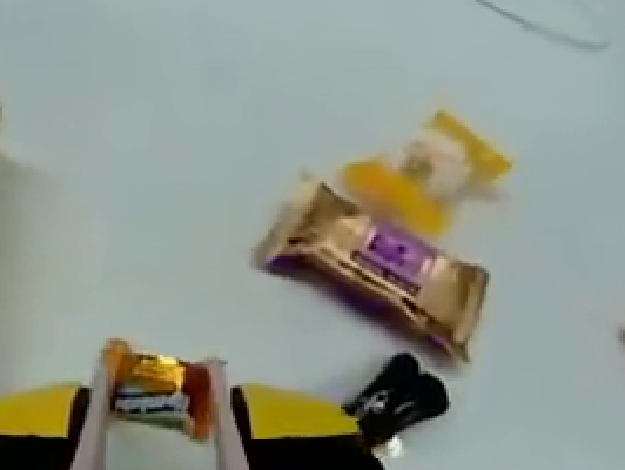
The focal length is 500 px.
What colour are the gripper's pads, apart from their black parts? They are yellow.
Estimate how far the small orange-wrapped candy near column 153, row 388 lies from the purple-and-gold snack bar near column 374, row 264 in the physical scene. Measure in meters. 0.083
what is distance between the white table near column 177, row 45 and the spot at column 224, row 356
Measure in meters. 0.179
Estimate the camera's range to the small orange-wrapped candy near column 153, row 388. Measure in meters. 0.134
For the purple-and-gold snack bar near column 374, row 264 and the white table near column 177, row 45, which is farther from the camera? white table
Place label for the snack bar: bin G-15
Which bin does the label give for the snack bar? Bin G-15
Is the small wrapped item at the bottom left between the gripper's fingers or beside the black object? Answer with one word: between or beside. Between
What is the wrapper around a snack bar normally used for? Keeping the food fresh
